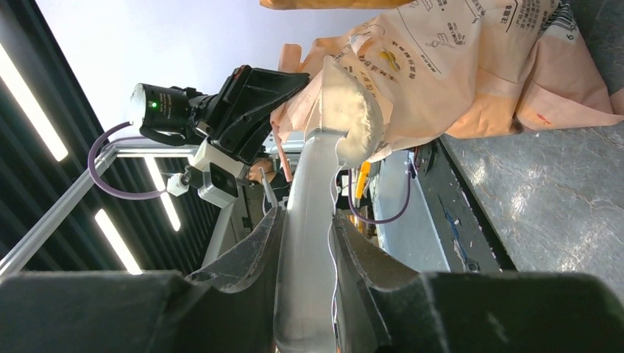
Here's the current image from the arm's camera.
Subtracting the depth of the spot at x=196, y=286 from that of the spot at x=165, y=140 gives 368 mm.
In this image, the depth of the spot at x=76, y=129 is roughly 2265 mm.
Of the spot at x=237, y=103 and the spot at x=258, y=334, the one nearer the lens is the spot at x=258, y=334.
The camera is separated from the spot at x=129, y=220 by 2885 mm.
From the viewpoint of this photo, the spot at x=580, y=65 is 224 mm away.
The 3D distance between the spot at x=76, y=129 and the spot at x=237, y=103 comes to 2504 mm.
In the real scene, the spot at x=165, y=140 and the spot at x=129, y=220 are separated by 2917 mm, point to point.
